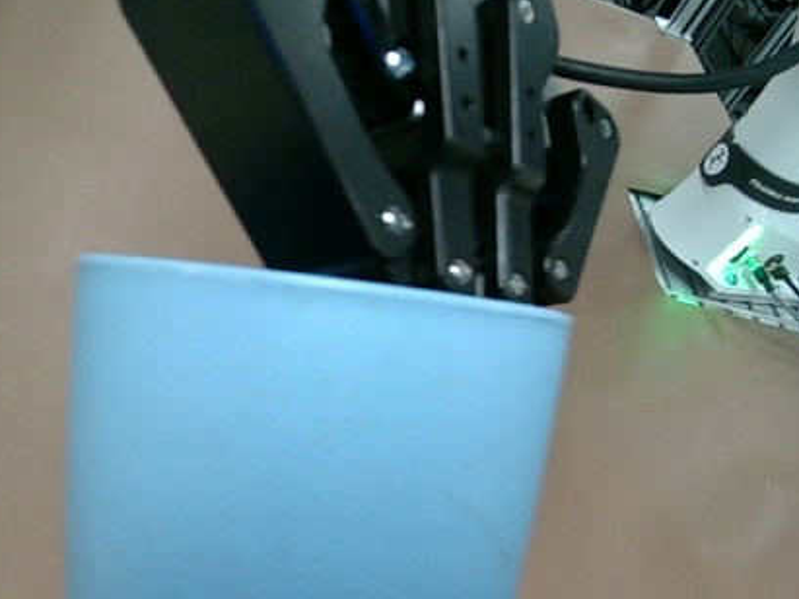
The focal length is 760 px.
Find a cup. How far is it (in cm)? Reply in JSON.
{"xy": [308, 456], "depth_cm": 9.8}
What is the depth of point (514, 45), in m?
0.158
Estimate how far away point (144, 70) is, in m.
0.813
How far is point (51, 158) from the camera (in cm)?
68.7
